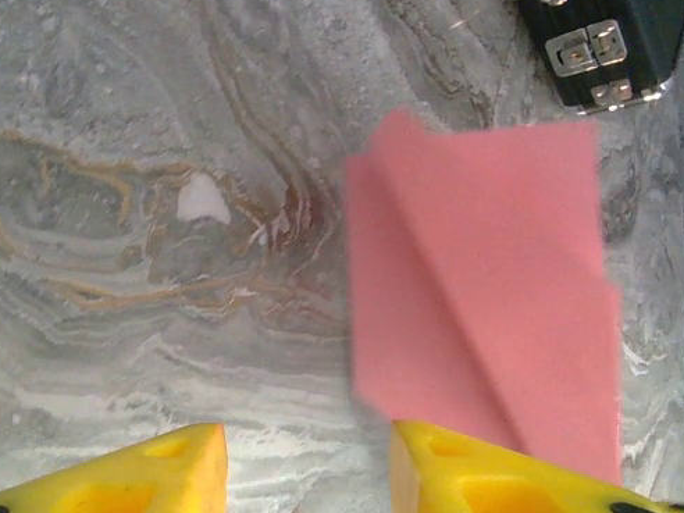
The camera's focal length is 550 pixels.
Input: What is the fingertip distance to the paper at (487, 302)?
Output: About 4.9in.
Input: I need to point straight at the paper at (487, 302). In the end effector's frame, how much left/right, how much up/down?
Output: Right by 2.6in; down by 1.3in.
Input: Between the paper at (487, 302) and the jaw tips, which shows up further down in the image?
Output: The jaw tips.
